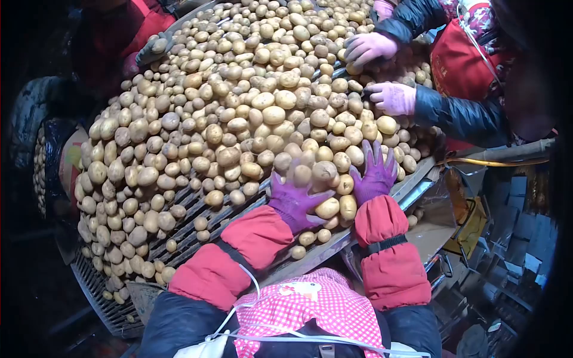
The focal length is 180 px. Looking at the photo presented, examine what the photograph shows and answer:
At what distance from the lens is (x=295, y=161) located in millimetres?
394

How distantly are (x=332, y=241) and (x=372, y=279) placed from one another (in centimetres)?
14.9

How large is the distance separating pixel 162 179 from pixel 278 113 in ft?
1.145

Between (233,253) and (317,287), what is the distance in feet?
0.534

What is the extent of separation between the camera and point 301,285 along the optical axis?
262 mm

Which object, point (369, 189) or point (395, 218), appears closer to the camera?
point (395, 218)

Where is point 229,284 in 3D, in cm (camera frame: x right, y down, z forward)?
(-9.7, 18.4, 28.5)

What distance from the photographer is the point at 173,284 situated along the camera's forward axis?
0.236m

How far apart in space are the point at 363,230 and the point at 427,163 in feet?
0.959

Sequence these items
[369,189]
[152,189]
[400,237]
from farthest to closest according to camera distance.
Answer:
[152,189]
[369,189]
[400,237]

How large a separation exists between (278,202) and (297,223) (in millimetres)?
63

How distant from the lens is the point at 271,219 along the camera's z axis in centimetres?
36.1

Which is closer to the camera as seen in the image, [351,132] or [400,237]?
[400,237]

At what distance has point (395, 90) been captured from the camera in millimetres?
339

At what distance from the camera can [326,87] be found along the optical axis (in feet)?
1.324

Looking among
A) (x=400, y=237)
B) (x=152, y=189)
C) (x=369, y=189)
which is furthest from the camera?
(x=152, y=189)

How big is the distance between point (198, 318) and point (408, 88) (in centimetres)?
61.7

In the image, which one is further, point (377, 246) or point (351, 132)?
point (351, 132)

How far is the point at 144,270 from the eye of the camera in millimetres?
400

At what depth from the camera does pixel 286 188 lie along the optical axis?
39.6 cm

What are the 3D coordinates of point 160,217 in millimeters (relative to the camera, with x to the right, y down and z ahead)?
(-347, 100, 430)

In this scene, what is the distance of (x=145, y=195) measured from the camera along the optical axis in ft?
1.415

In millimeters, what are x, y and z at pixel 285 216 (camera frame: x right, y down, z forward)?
(4, 71, 382)
